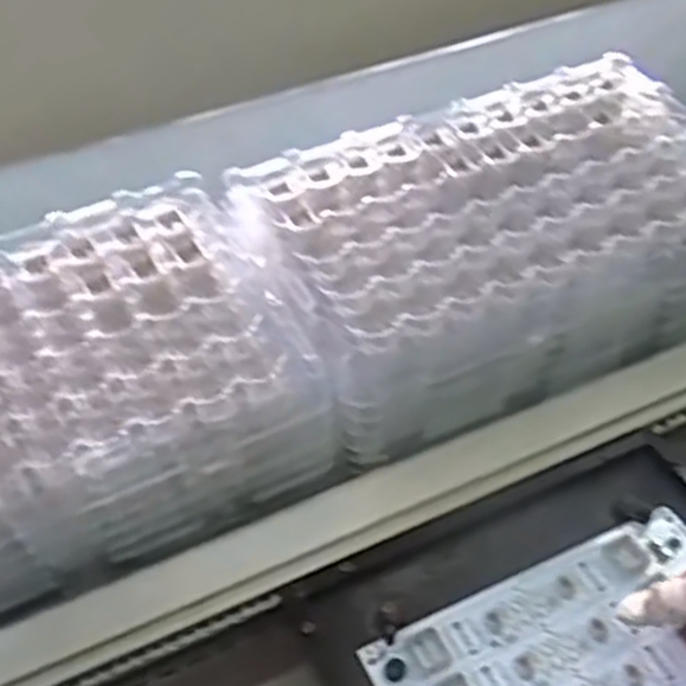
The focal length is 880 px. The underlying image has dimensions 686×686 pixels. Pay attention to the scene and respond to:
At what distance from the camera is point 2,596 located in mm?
492

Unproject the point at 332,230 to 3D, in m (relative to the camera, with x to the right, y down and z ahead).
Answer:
(-0.007, -0.073, 0.584)

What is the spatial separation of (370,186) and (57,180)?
30.3 cm

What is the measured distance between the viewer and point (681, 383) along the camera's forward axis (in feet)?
1.936

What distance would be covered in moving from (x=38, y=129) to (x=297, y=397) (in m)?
0.755

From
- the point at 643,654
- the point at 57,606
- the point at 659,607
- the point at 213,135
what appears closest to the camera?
the point at 659,607

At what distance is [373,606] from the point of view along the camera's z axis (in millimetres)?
489

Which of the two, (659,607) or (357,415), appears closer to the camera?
(659,607)

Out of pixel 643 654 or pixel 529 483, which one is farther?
pixel 529 483

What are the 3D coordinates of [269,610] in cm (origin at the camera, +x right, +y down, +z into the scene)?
(-4.3, 15.5, 49.8)

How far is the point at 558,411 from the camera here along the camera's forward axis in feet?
1.849

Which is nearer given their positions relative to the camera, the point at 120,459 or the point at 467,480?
the point at 120,459

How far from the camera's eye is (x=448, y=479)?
53.7 cm

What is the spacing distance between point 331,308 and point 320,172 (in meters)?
0.124

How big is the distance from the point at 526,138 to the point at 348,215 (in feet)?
0.482

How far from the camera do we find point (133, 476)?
47.9 cm

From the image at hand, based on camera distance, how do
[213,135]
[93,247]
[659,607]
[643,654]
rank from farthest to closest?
[213,135] → [93,247] → [643,654] → [659,607]

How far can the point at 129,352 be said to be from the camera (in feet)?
1.723

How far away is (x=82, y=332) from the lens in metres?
0.541

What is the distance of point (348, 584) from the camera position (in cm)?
49.6

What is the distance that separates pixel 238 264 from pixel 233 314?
0.162ft

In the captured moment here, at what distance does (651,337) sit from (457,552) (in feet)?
0.661

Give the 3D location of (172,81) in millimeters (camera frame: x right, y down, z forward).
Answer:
(-194, -296, 1030)
